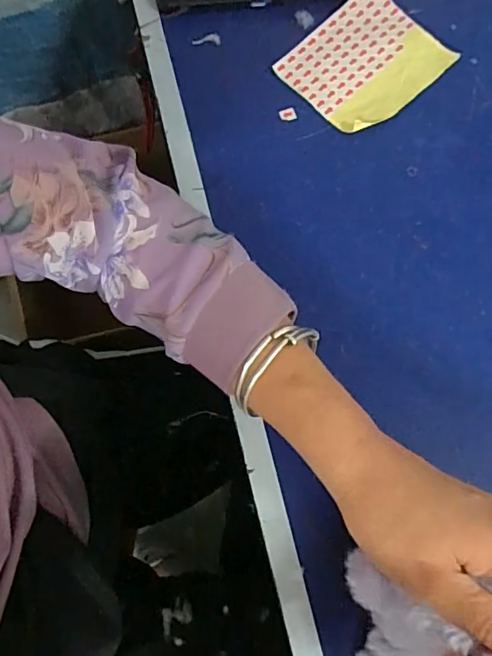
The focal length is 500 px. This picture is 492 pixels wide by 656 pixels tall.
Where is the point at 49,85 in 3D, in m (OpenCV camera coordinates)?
(-0.226, -0.277, 0.546)

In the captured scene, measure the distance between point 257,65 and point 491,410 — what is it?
32.3 cm

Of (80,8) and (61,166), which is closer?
(61,166)

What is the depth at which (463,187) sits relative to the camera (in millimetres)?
413

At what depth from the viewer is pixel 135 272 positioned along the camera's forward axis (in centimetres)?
31.4

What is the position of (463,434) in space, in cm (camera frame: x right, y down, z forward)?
(15.1, 7.5, 37.6)

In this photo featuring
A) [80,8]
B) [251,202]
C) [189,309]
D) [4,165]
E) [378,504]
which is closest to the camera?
[4,165]

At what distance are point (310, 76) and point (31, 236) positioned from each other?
28.0cm

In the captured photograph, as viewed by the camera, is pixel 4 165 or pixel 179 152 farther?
pixel 179 152

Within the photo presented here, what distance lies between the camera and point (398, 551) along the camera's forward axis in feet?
0.87

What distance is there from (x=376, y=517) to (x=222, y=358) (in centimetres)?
12.2

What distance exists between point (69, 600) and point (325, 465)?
0.776ft

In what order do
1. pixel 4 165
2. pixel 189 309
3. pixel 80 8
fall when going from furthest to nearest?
1. pixel 80 8
2. pixel 189 309
3. pixel 4 165

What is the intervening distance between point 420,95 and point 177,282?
27.2 centimetres

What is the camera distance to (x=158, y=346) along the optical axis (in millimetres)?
576

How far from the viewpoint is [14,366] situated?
19.40 inches

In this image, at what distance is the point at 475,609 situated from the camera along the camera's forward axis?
0.838 feet

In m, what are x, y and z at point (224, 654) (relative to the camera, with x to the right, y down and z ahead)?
(-0.021, 0.277, 0.430)

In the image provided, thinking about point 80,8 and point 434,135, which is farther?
point 80,8

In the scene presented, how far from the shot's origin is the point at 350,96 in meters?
0.42

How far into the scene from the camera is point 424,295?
0.39 metres

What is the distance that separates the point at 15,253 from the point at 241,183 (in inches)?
7.74

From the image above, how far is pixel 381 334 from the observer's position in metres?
0.39
